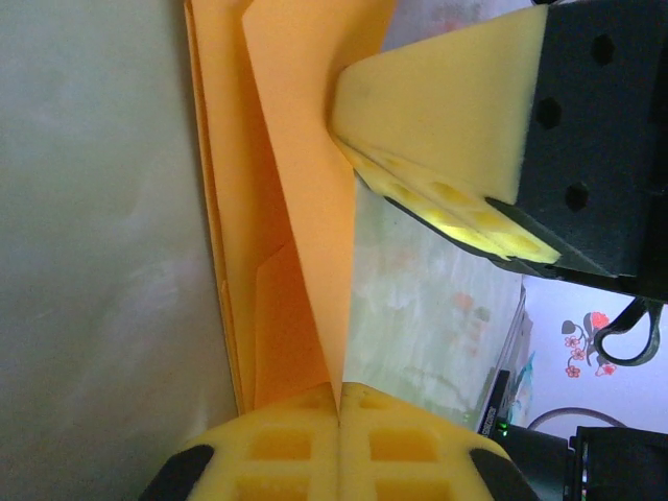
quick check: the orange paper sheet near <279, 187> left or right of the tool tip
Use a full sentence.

Horizontally, the orange paper sheet near <279, 187> is offset from the gripper to the left.

